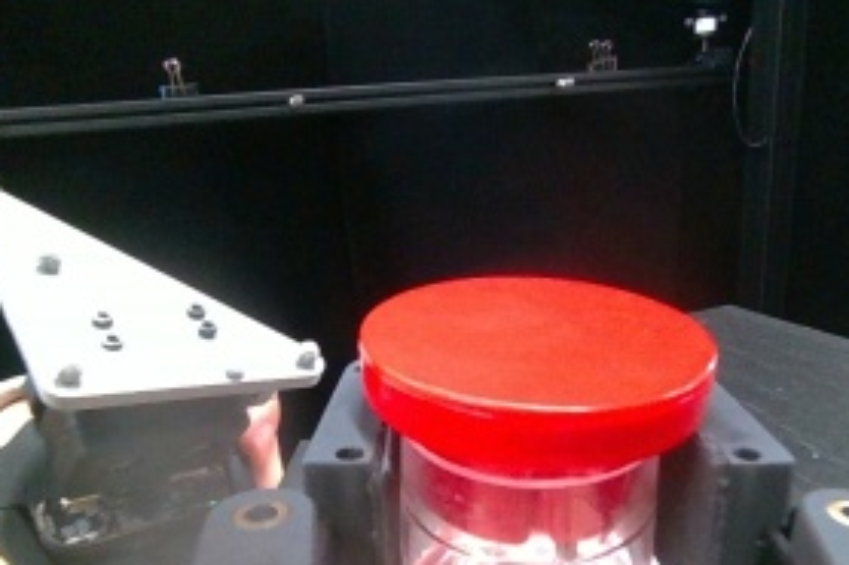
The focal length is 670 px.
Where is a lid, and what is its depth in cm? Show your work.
Location: (539, 374)
Endpoints: (364, 375), (713, 375)
Size in pixels = 713 - 364 = 349 px
Real size: about 3.8 cm
Depth = focal length * real size / size in pixels = 670 * 3.8 / 349 = 7.3 cm
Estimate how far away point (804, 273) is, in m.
1.499
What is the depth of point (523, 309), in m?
0.089
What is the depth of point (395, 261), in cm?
125.7
